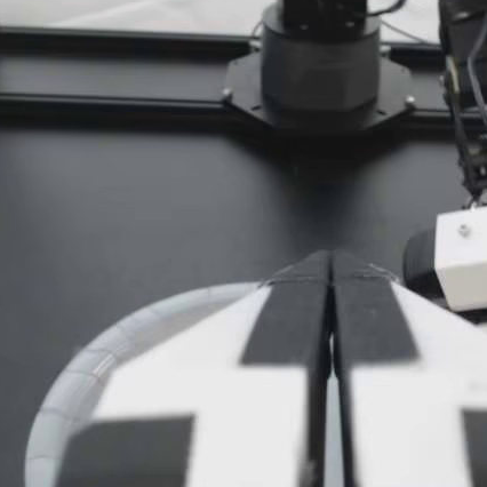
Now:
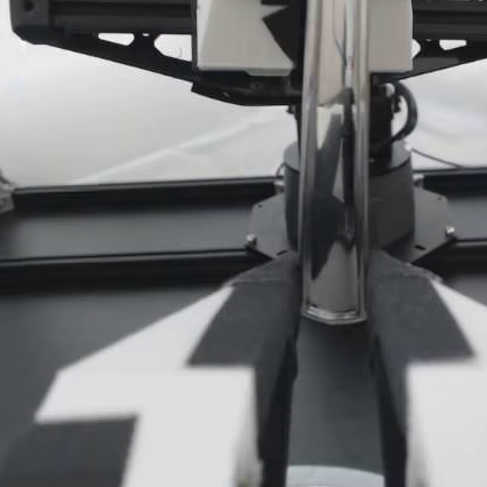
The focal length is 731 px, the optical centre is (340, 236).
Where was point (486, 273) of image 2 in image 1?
[437, 140]
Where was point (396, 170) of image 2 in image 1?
[366, 39]
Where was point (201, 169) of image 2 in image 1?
[178, 23]
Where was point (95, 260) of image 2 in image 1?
[80, 100]
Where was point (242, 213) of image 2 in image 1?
[218, 67]
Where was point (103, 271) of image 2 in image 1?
[88, 111]
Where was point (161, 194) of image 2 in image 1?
[141, 44]
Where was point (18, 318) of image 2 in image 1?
[10, 148]
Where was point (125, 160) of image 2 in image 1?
[103, 8]
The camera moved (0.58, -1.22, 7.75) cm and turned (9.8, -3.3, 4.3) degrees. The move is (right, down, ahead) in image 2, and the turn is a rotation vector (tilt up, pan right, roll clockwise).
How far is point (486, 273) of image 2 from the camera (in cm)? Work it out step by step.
Same point in image 1: (437, 140)
Lens distortion: small
Corrected for the turn = (437, 140) rotated by (-9.8, 3.3, -4.3) degrees = (476, 257)
Disparity in y = 257 − 273 = -16 px
Pixels from centre = 257 − 236 = 21 px
Depth = (focal length × move down − pixels from centre × move ahead) / disparity = (731 × (-1.22) − 21 × 7.75) / (-16) = (-891.82 − 162.75) / (-16) = -1054.57 / (-16) = 65.9 cm
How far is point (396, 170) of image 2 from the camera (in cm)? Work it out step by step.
Same point in image 1: (366, 39)
Lens distortion: small
Corrected for the turn = (366, 39) rotated by (-9.8, 3.3, -4.3) degrees = (397, 165)
Disparity in y = 165 − 170 = -5 px, too small to triangulate
Estimated depth ≈ 63.9 cm
